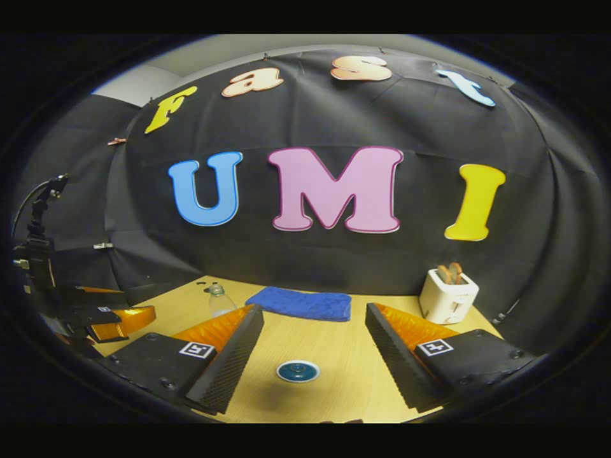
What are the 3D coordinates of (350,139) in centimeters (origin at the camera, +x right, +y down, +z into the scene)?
(11.9, -28.2, 46.3)

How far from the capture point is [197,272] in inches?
29.40

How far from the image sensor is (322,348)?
0.413m

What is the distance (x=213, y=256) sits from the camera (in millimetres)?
706

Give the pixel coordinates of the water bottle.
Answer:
(219, 301)

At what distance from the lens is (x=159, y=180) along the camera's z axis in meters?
0.554

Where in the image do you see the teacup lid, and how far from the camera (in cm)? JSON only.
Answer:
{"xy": [298, 370], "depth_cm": 31.1}

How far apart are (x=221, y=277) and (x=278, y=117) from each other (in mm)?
727

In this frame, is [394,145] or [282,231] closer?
[394,145]

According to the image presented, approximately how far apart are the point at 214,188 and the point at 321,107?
45.6cm

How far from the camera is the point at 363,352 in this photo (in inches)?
14.99

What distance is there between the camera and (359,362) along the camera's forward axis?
13.32 inches

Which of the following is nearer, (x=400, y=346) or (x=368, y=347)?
(x=400, y=346)

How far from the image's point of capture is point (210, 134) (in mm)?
538

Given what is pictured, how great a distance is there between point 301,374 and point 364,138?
2.233 feet

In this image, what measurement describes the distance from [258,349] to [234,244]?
0.414 metres

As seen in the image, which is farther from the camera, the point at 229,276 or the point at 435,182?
the point at 229,276

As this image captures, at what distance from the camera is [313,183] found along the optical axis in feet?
1.723

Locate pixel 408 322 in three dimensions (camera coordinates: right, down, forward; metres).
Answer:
(0.067, 0.067, 0.096)
